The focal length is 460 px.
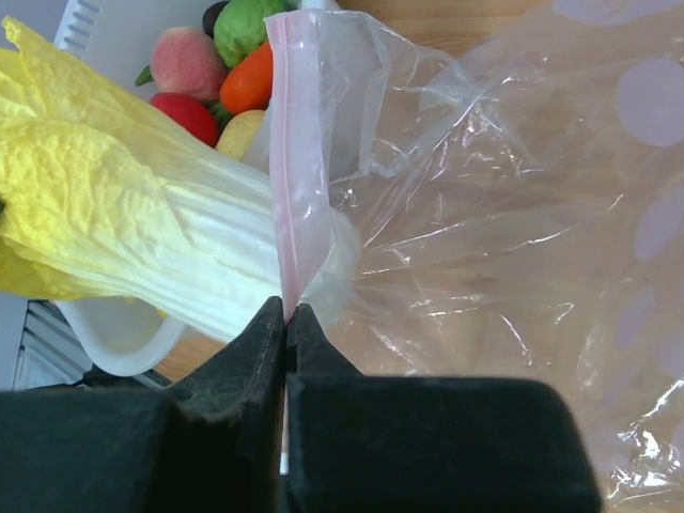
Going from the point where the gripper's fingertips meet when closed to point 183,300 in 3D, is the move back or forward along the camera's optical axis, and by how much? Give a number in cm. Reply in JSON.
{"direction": "forward", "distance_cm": 3.8}

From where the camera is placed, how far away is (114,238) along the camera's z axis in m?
0.181

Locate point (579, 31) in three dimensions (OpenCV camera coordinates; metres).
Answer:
(0.163, -0.155, 0.325)

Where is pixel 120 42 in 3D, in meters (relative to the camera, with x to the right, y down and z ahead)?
(-0.213, -0.206, 0.422)

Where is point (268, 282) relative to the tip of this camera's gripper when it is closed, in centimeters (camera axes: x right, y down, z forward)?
(-1.1, -0.7, 2.4)

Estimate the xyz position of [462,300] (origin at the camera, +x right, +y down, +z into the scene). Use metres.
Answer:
(0.090, 0.033, 0.353)

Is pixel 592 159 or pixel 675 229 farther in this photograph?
pixel 592 159

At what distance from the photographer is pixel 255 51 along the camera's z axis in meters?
0.382

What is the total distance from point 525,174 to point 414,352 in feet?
0.511

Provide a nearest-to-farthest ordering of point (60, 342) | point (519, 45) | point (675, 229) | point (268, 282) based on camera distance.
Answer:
point (268, 282)
point (675, 229)
point (519, 45)
point (60, 342)

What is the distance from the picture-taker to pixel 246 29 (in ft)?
1.258

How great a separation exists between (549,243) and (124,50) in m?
0.417

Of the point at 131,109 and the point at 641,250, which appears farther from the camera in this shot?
the point at 641,250

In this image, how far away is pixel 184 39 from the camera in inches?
16.03

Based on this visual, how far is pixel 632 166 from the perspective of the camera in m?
0.307

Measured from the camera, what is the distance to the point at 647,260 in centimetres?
30.0

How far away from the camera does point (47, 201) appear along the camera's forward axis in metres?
0.178

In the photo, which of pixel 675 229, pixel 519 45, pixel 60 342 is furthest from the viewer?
pixel 60 342

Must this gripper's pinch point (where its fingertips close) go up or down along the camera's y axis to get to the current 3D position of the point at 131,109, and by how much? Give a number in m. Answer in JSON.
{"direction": "up", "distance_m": 0.079}

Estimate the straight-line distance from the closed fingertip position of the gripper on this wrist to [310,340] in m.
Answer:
0.043

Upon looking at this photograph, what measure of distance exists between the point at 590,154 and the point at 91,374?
590 millimetres

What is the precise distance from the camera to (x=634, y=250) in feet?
0.996

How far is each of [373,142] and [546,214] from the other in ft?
0.453

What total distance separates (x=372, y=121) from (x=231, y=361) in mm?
308

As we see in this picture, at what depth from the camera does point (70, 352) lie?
0.612 m

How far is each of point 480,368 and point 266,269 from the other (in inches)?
8.96

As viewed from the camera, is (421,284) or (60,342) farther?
(60,342)
